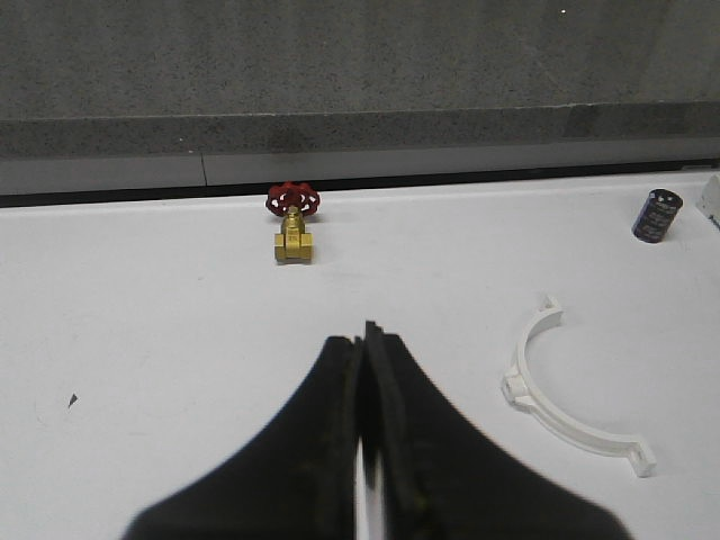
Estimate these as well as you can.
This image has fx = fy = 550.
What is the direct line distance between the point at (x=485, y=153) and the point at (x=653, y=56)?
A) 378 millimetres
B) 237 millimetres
B) 237 millimetres
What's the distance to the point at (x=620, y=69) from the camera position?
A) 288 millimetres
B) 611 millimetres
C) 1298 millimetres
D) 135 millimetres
B) 611 millimetres
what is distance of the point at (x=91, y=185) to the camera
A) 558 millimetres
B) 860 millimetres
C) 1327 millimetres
A) 558 millimetres
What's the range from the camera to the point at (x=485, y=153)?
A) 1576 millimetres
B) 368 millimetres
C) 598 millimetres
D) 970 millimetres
C) 598 millimetres
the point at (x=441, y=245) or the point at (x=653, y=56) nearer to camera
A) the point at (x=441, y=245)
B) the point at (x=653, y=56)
A) the point at (x=441, y=245)
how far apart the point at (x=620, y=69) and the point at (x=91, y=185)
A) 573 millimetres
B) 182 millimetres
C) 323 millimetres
A) 573 millimetres
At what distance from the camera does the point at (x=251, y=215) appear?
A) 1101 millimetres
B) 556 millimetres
B) 556 millimetres
